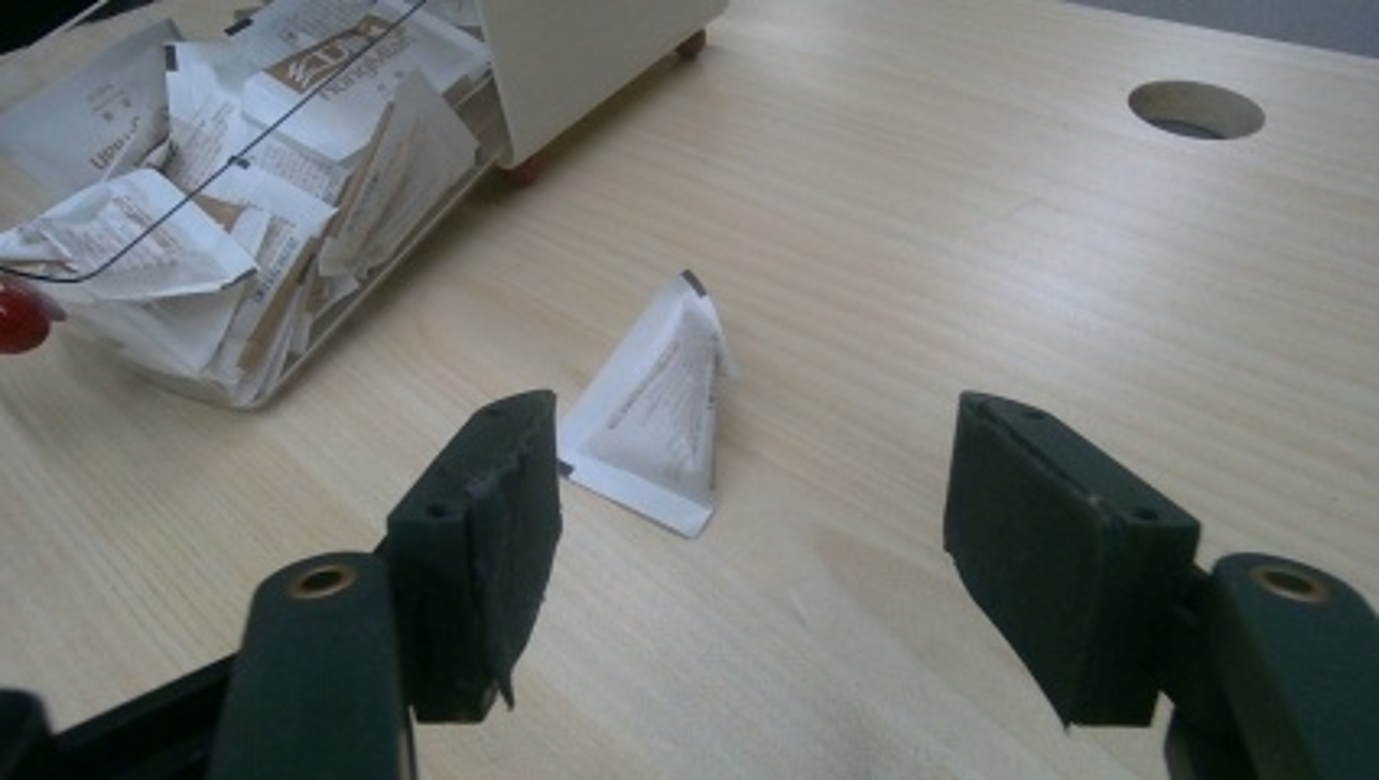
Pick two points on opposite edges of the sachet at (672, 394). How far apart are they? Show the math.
Actual size ≈ 5.8 cm
Endpoints: (618, 503), (714, 311)
Size in pixels = sqrt((714 - 618)^2 + (503 - 311)^2) = 215 px
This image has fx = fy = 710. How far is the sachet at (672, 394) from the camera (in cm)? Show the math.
Depth = focal length * actual size / size in pixels = 710 * 5.8 / 215 = 19.2 cm
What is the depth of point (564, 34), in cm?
24.9
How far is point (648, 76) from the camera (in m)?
0.330
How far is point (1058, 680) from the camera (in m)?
0.075
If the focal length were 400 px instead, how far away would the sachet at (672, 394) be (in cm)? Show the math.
Depth = focal length * actual size / size in pixels = 400 * 5.8 / 215 = 10.8 cm
